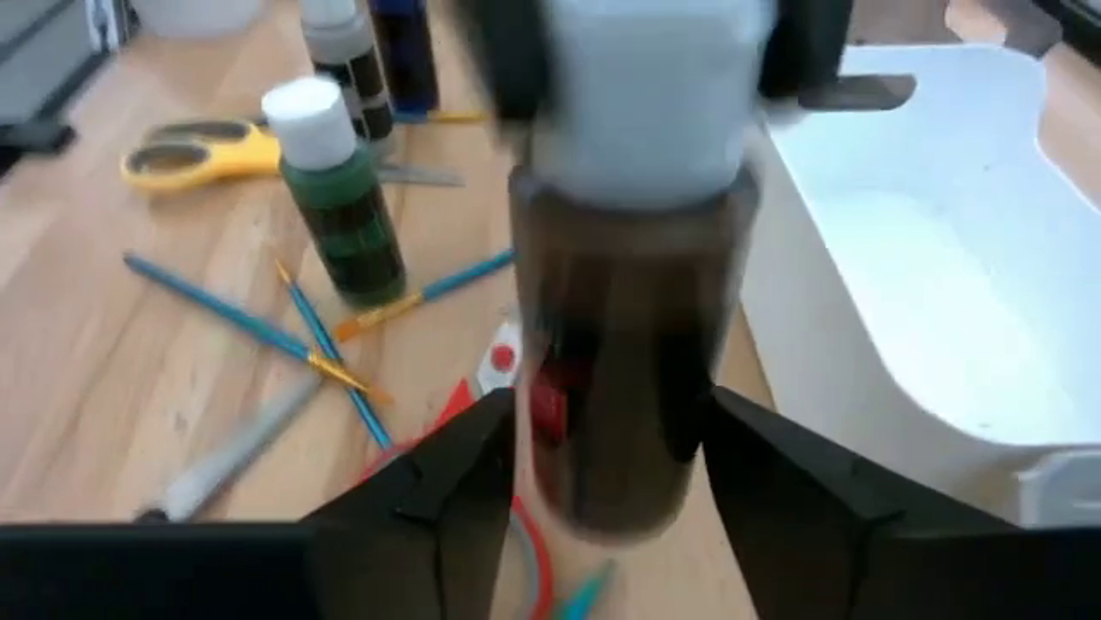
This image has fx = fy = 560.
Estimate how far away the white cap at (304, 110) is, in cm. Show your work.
True span ≈ 3.0 cm
Edges: (294, 79), (323, 167)
Span in pixels = √((323 − 294)² + (167 − 79)²) = 93 px
Depth = focal length × true span ÷ span in pixels = 560 × 3.0 ÷ 93 = 18.1 cm
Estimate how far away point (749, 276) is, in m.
0.250
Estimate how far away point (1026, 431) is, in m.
0.208
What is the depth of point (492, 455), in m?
0.082
